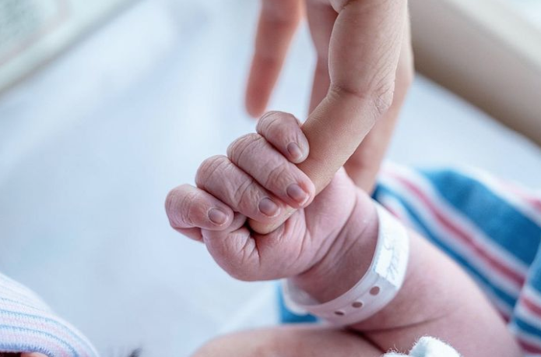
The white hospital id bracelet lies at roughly 302 millimeters from the camera.
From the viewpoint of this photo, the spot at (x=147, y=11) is 443 millimeters away.
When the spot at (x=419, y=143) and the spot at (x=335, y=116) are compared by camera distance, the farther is the spot at (x=419, y=143).
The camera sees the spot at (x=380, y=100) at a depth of 267 millimeters.
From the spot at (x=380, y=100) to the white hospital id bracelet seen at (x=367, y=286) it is 59 millimeters.
